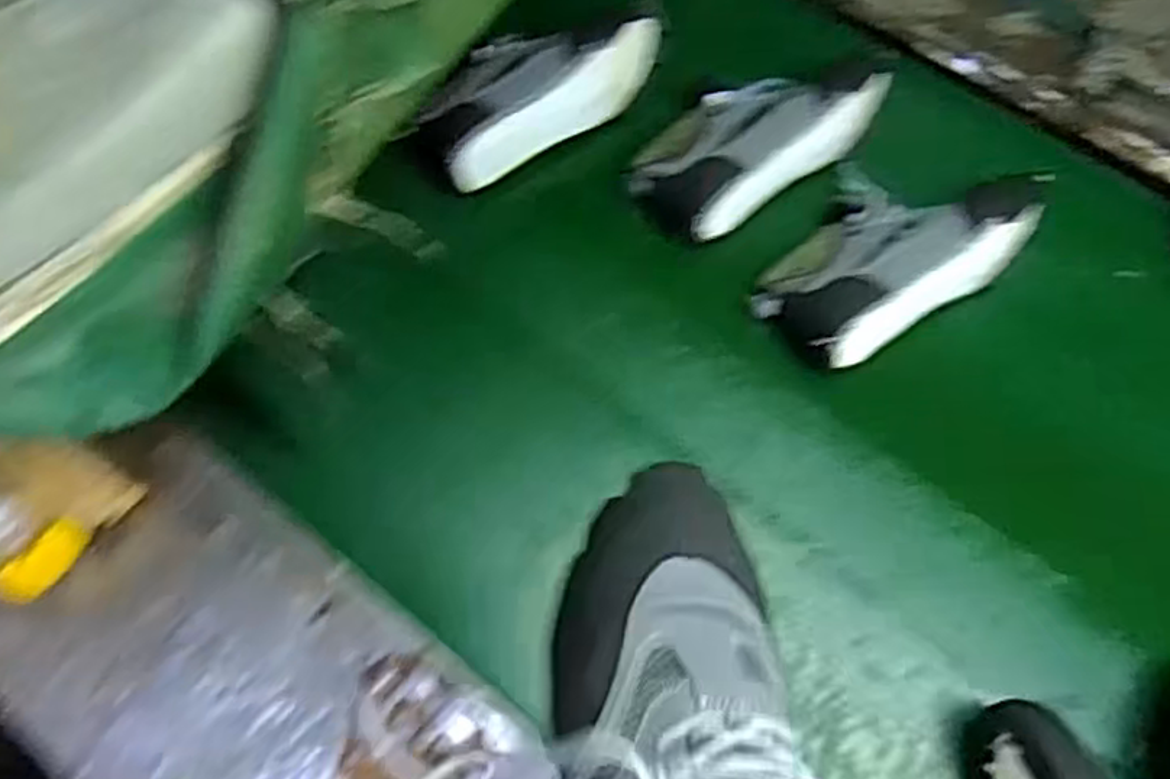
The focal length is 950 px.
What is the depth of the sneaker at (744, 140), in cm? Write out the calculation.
Edges: (646, 211), (870, 63)
Real size parallel to the image plane ≈ 26.5 cm
Apparent size = sqrt((870 - 646)^2 + (211 - 63)^2) = 268 px
Depth = focal length * real size / apparent size = 950 * 26.5 / 268 = 93.9 cm
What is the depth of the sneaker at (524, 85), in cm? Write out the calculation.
Edges: (422, 144), (662, 14)
Real size parallel to the image plane ≈ 27.5 cm
Apparent size = sqrt((662 - 422)^2 + (144 - 14)^2) = 273 px
Depth = focal length * real size / apparent size = 950 * 27.5 / 273 = 95.7 cm
